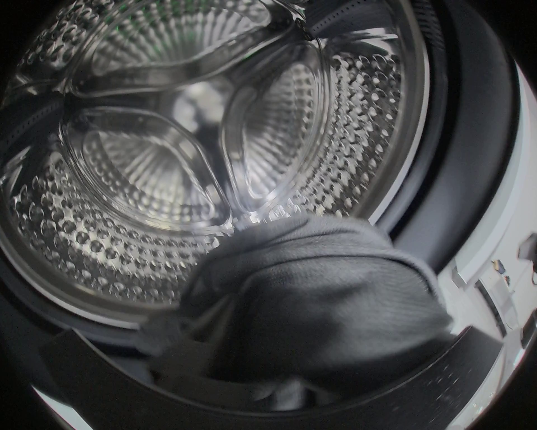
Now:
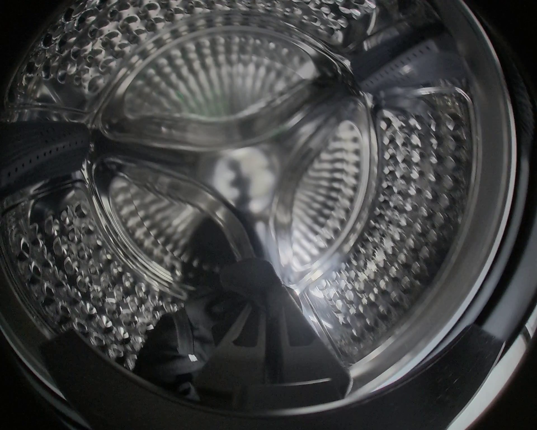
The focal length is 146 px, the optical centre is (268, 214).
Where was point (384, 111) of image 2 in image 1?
[334, 53]
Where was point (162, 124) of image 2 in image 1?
[125, 75]
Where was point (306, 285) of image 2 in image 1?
[267, 214]
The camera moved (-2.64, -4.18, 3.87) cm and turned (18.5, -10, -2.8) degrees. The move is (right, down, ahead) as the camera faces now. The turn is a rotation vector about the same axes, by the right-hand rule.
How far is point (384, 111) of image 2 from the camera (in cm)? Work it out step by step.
In image 1: (334, 53)
Lens distortion: too large to triangulate
Depth by eye ≈ 15.8 cm
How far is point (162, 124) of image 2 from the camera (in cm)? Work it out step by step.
In image 1: (125, 75)
Lens distortion: too large to triangulate
Depth by eye ≈ 14.3 cm
